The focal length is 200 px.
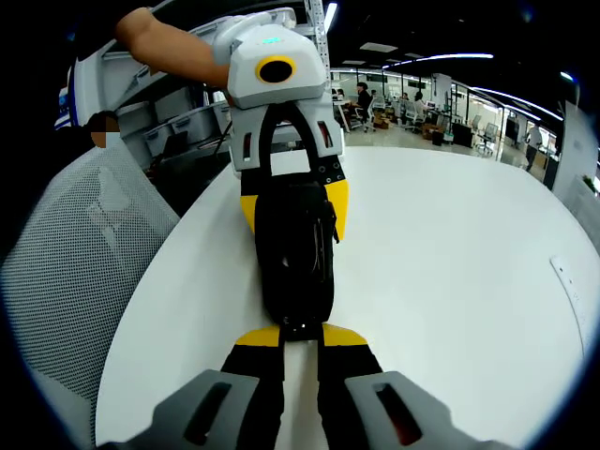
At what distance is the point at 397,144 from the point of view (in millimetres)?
3039

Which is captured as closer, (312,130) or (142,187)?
(312,130)

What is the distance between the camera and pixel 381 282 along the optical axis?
15.7cm

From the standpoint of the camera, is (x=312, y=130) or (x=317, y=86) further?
(x=312, y=130)

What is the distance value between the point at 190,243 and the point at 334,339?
0.216 metres

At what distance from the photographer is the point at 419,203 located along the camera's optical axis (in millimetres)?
245

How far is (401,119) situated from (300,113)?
18.406 ft

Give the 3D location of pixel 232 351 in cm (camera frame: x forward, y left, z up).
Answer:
(7.2, 3.1, -5.3)

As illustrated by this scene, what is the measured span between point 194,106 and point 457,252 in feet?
8.941

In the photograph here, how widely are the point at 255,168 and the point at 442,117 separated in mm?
5263

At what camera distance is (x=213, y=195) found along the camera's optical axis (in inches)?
12.88

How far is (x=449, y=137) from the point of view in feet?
10.493

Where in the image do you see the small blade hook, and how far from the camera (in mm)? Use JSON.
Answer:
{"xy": [300, 328], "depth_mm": 112}

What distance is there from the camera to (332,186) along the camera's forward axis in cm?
15.9

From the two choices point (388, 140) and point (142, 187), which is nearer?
point (142, 187)

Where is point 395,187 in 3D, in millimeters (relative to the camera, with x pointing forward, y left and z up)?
(288, -147, 70)

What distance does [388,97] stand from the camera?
14.818ft

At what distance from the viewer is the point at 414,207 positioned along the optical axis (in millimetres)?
239

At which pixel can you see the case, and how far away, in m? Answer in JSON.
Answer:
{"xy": [295, 247], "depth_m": 0.113}
